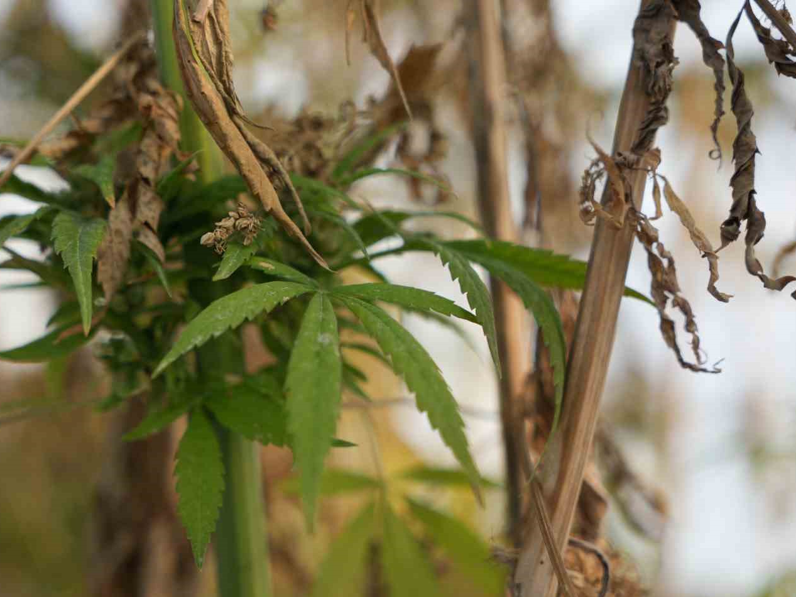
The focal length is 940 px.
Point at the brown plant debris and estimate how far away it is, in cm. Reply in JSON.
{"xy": [747, 179], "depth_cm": 28.7}
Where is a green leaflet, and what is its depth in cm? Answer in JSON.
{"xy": [313, 395], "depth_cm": 22.8}
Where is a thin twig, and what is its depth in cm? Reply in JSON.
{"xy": [21, 160], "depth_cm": 31.5}
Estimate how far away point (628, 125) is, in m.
0.302
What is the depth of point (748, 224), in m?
0.290
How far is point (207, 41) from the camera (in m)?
0.270
